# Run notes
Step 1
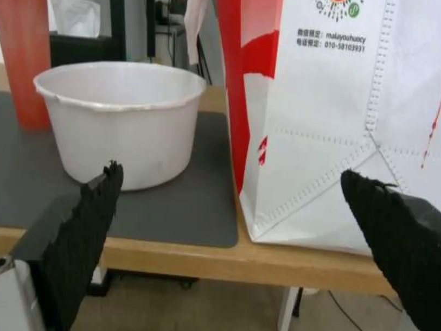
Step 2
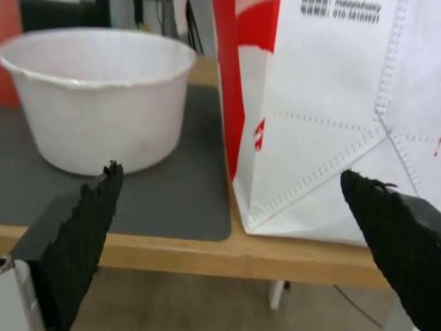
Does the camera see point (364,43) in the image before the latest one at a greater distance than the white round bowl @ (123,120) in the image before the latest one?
Nope
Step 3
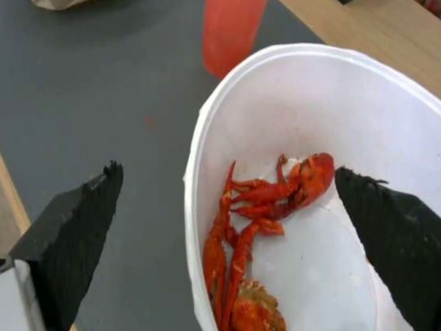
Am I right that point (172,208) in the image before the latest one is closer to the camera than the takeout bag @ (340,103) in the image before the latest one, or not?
Nope
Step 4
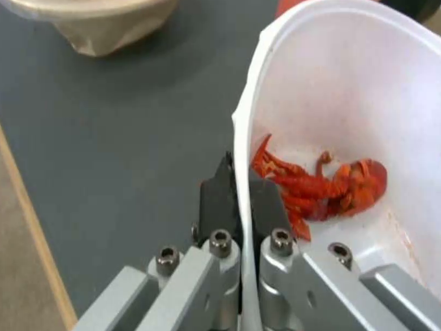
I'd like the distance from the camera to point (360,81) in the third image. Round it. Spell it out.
Twenty-three centimetres
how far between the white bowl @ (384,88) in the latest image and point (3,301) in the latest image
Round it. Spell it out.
One hundred three centimetres
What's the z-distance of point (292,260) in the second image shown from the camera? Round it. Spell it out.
Twenty-six centimetres
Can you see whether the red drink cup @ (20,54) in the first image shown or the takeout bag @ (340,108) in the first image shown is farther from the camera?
The red drink cup
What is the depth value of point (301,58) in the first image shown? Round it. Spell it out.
Twenty-four centimetres
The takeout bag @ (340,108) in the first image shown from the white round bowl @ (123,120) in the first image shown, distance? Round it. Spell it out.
Twenty-two centimetres
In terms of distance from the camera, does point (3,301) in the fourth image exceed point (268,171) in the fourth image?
Yep
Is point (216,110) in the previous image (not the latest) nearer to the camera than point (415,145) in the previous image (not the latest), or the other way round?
Point (216,110) in the previous image (not the latest)
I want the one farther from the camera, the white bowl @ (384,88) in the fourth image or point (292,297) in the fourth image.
The white bowl @ (384,88) in the fourth image
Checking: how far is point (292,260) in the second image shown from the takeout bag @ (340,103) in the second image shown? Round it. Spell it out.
Twelve centimetres
